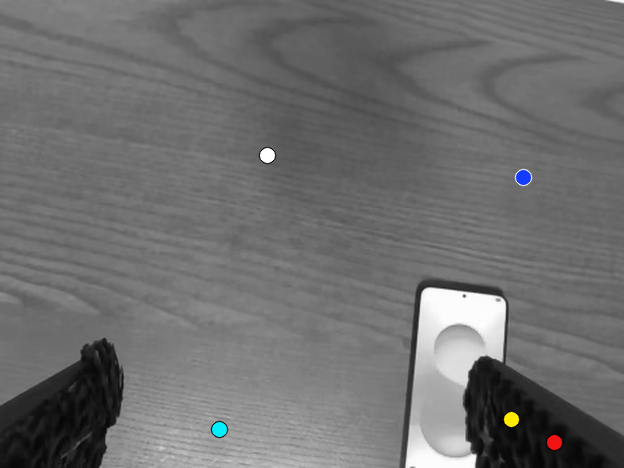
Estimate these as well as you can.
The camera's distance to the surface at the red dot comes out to 70 mm.
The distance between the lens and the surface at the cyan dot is 322 mm.
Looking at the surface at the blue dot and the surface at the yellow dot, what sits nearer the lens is the surface at the yellow dot.
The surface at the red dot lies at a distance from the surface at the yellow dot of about 12 mm.
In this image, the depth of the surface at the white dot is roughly 358 mm.
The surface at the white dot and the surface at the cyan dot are 224 mm apart.
